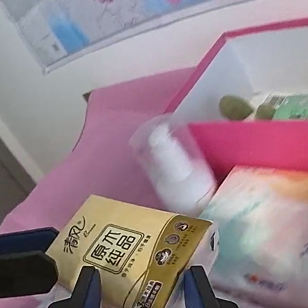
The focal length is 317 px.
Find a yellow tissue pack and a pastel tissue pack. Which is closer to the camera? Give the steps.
Yellow tissue pack: at (134, 253), depth: about 13.3 cm
Pastel tissue pack: at (299, 238), depth: about 16.1 cm
Comparison: 13.3 < 16.1
Answer: yellow tissue pack
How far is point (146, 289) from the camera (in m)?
0.120
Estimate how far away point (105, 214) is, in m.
0.153
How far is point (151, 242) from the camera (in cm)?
13.3
